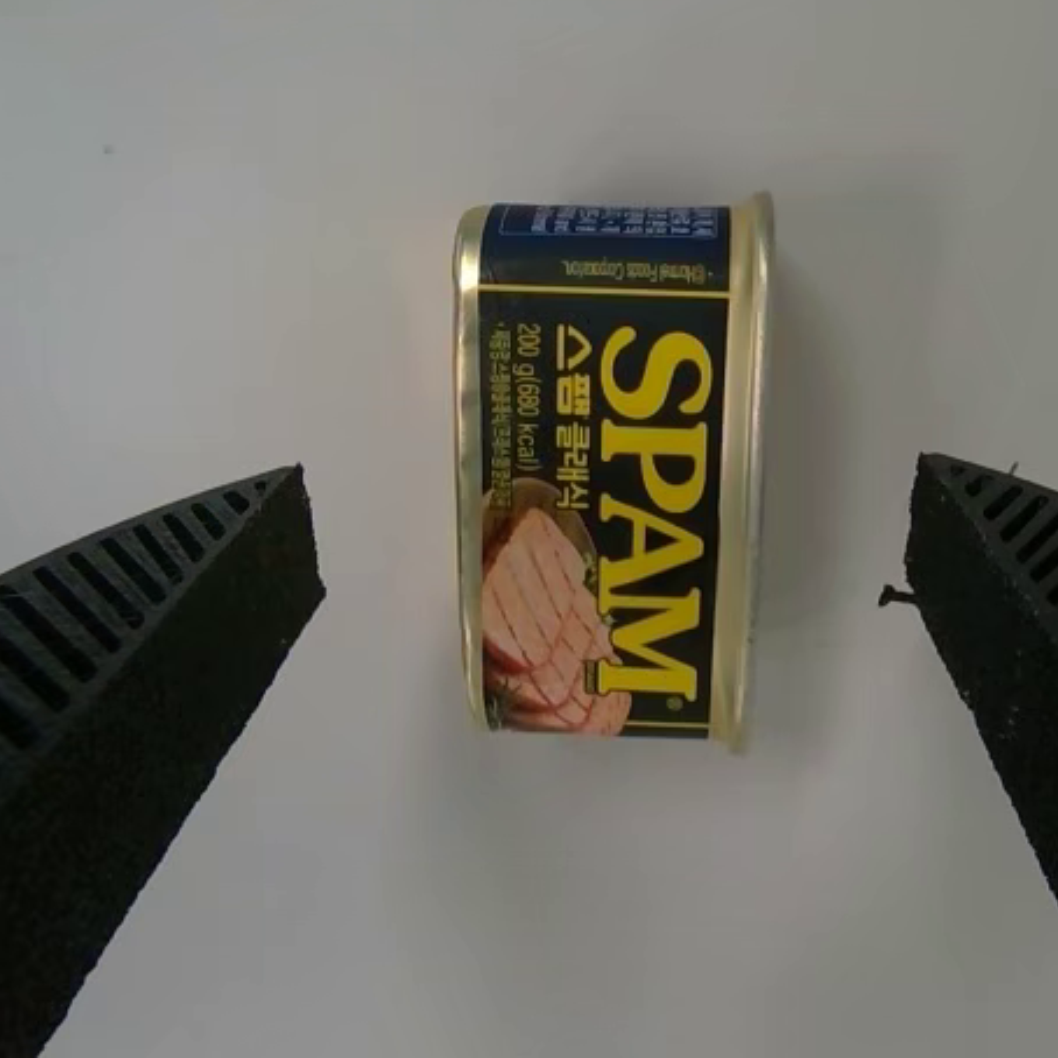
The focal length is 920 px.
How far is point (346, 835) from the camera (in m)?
0.220
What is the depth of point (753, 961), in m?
0.232
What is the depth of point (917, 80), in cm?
18.9
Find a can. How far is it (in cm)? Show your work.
Pixel: (662, 334)
Edge pixels: (610, 208), (610, 735)
Size in pixels = 735 - 208 = 527 px
Actual size ~ 9.1 cm
Distance = focal length * actual size / size in pixels = 920 * 9.1 / 527 = 15.9 cm
